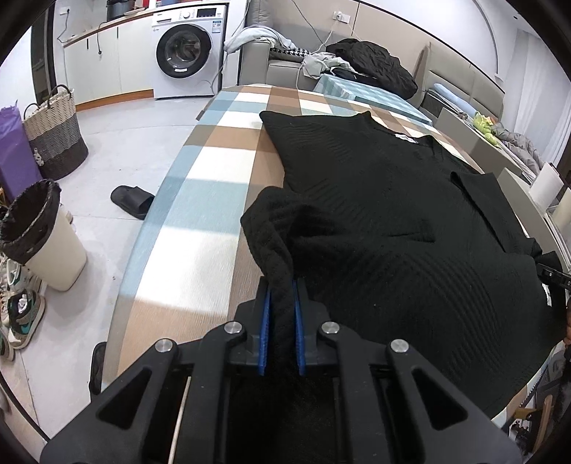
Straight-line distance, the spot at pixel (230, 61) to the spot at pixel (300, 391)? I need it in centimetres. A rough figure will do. about 219 centimetres
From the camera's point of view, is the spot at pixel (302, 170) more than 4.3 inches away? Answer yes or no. yes
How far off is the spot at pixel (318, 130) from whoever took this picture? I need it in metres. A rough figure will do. about 0.32 metres
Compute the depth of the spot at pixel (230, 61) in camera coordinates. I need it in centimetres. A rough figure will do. about 152 centimetres
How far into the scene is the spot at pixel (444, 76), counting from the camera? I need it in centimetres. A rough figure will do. about 207 centimetres
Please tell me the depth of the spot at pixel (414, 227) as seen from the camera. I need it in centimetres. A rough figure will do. about 21 centimetres
